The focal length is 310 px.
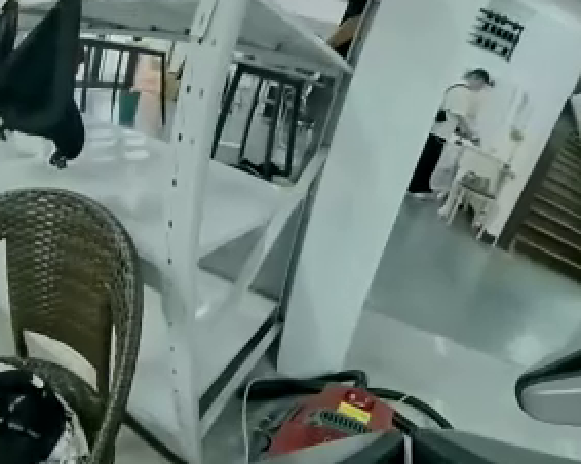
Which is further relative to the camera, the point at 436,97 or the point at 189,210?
the point at 436,97

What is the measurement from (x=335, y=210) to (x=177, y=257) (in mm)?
480

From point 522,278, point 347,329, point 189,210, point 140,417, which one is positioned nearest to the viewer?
point 189,210

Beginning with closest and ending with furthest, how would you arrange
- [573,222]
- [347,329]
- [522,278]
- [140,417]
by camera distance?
[140,417]
[347,329]
[522,278]
[573,222]

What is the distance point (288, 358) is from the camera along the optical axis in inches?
41.64

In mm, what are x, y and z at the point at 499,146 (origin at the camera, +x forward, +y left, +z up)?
(2619, -2012, 946)

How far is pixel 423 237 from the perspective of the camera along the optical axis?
8.318 ft

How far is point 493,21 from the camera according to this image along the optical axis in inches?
165.69

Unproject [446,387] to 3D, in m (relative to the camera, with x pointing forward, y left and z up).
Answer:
(0.943, -0.548, -0.574)

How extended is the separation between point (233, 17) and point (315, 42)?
30.8 centimetres

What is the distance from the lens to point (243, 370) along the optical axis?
93.0 cm

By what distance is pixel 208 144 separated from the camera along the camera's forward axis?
0.419 metres

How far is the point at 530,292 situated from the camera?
6.243ft

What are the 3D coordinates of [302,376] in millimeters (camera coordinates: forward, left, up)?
(1076, -23, -524)

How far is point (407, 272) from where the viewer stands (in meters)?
1.962

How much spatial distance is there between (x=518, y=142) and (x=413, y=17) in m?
2.604

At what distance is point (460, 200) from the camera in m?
2.778

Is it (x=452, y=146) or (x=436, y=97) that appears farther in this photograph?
(x=452, y=146)

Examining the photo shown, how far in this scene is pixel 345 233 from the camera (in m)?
0.862

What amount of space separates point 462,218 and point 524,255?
75.0cm

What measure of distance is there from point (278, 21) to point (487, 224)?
270.5cm

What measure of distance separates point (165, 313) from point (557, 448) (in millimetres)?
1406

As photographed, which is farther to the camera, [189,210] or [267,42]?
[267,42]
